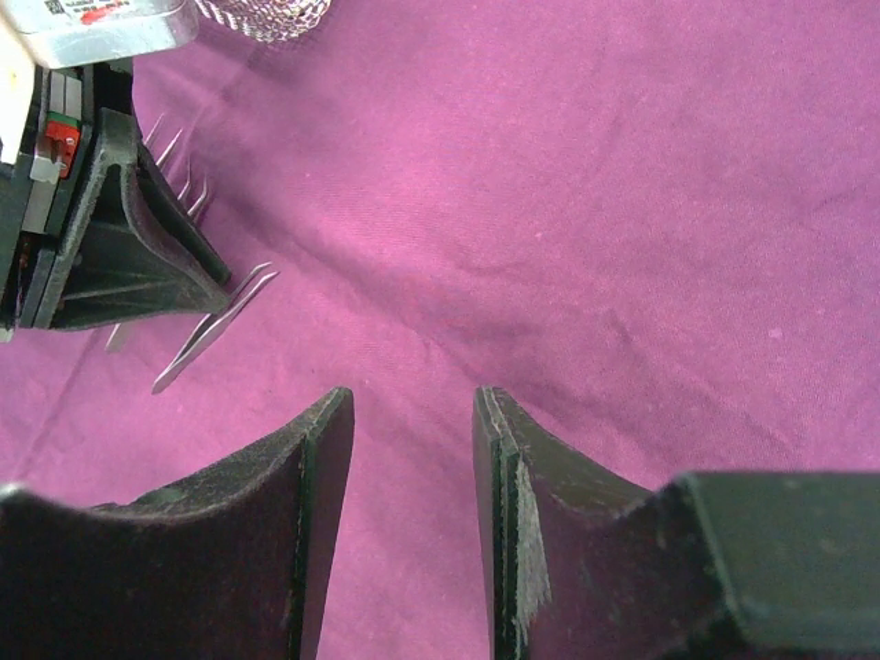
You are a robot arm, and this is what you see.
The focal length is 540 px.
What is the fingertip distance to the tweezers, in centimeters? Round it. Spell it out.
eighteen centimetres
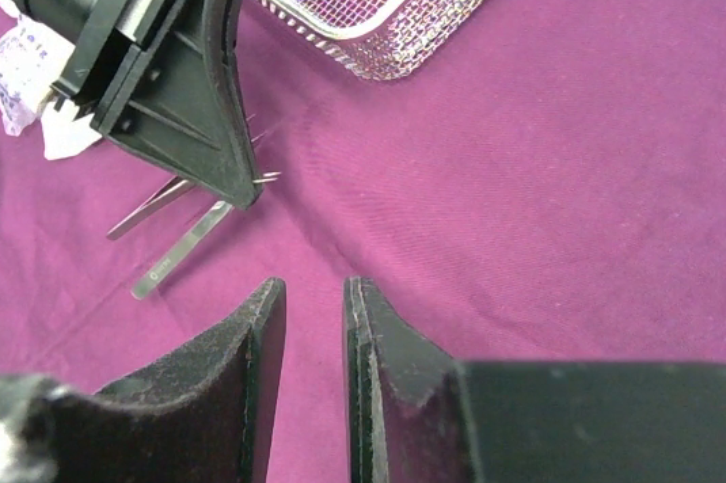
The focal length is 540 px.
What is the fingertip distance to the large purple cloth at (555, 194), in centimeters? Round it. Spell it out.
seventeen centimetres
